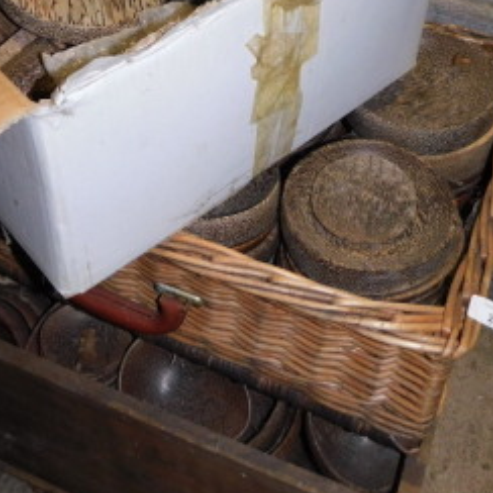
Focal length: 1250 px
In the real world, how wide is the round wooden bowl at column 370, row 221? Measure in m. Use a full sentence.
The round wooden bowl at column 370, row 221 measures 0.170 m across.
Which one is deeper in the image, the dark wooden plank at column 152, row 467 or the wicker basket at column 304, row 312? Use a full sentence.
Between the wicker basket at column 304, row 312 and the dark wooden plank at column 152, row 467, the more distant from the lens is the dark wooden plank.
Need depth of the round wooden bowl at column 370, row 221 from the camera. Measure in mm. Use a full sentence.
In camera coordinates, the round wooden bowl at column 370, row 221 has a depth of 1135 mm.
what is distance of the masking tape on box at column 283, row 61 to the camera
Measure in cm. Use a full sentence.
From where the picture was taken, the masking tape on box at column 283, row 61 is about 101.3 cm away.
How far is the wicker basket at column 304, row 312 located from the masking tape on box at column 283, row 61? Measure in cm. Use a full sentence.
From the wicker basket at column 304, row 312 to the masking tape on box at column 283, row 61 it is 22.6 cm.
